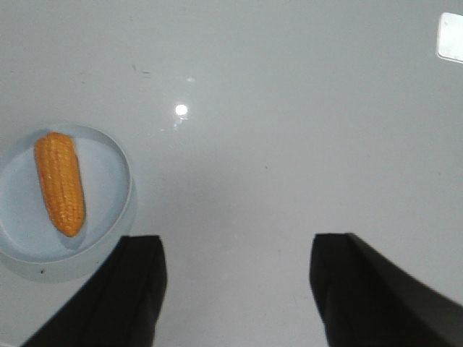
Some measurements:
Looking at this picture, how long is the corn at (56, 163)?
135 millimeters
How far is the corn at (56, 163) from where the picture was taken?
440 millimeters
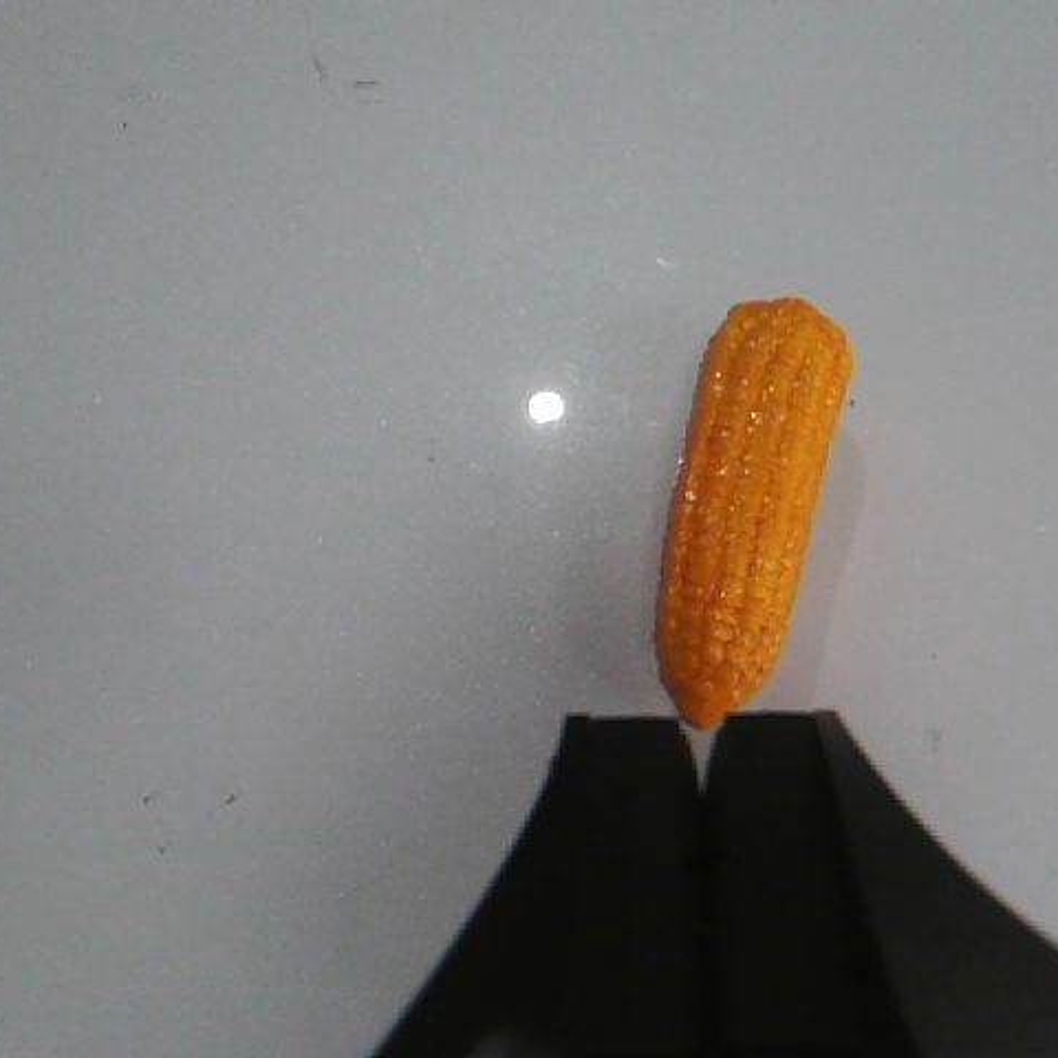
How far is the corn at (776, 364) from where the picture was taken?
324 millimeters
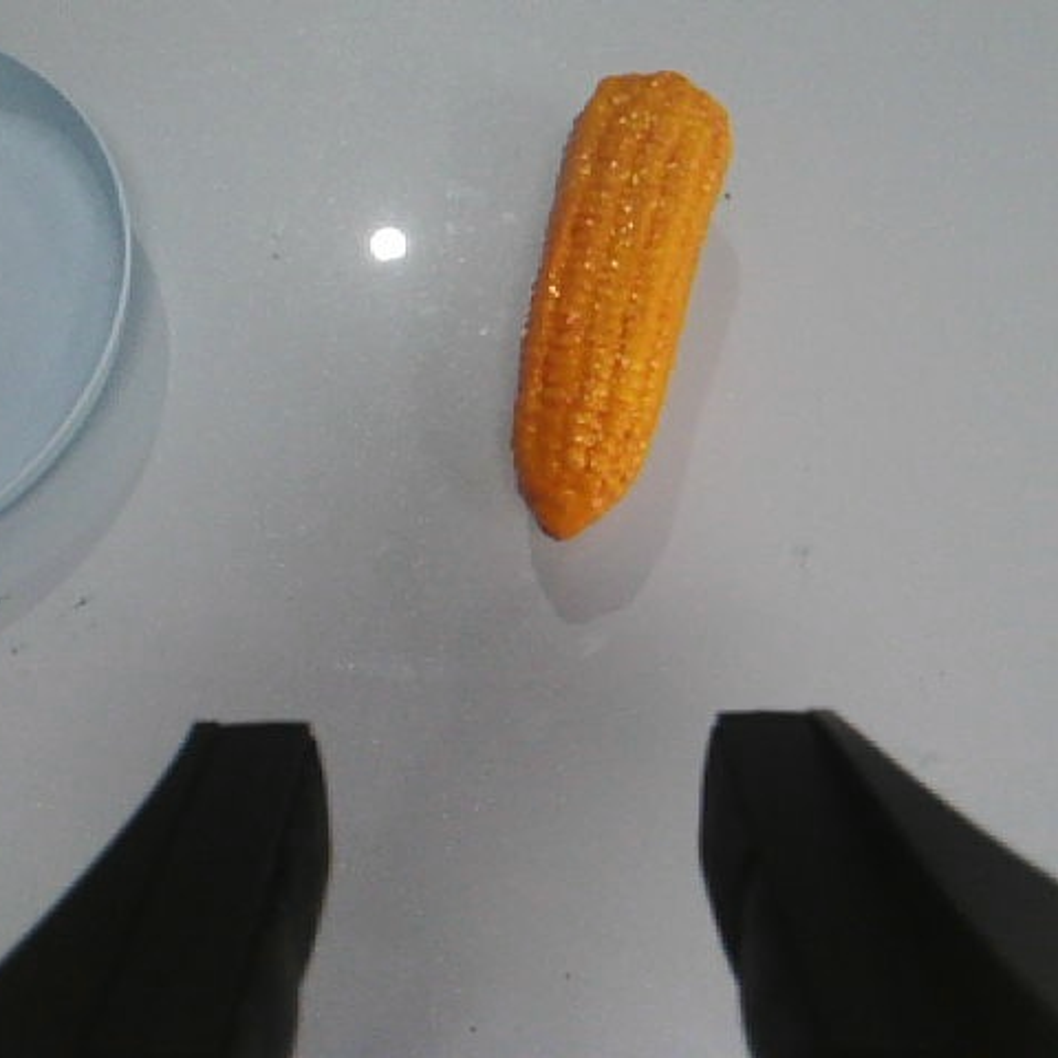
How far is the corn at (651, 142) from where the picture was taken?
296 millimeters
